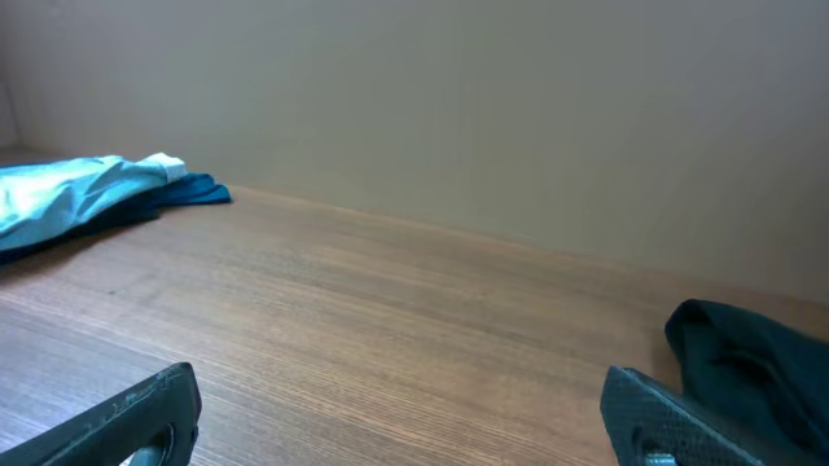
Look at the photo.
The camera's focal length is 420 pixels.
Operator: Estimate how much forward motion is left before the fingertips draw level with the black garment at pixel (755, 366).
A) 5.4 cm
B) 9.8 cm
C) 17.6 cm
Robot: C) 17.6 cm
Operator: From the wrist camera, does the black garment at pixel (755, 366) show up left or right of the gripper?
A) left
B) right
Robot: B) right
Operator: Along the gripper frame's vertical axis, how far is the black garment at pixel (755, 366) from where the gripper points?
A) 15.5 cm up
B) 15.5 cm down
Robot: B) 15.5 cm down
